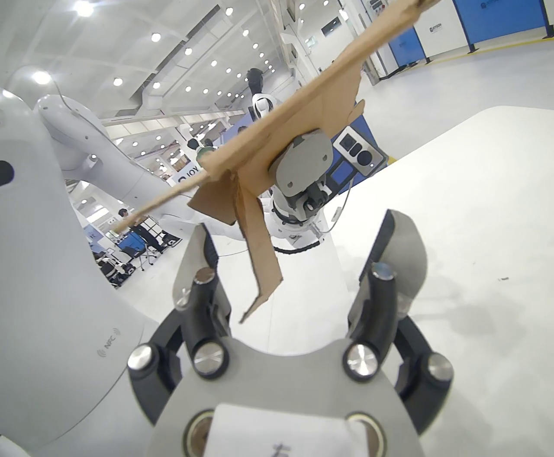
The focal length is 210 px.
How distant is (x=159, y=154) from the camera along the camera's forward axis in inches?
246.97

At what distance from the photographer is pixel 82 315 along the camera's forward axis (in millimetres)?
237

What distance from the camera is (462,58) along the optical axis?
3.510 m

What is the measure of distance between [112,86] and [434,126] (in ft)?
21.413

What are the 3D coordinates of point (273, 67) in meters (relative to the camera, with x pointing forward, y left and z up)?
(6.461, 0.280, 4.766)

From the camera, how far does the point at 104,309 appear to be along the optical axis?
0.267 m

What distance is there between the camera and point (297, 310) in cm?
129.5

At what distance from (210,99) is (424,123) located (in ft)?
21.717

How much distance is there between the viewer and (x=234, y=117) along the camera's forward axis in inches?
265.45

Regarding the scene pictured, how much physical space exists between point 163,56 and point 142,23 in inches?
42.81

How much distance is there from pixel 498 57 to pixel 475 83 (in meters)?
0.850

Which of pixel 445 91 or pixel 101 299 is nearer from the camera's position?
pixel 101 299

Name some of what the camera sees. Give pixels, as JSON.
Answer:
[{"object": "carton", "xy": [304, 117]}]

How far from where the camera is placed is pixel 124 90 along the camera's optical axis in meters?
4.917

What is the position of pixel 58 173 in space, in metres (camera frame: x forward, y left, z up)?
(0.269, 0.319, 0.062)

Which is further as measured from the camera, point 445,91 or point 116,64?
point 116,64

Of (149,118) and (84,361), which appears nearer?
(84,361)

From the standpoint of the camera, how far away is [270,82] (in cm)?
649.9
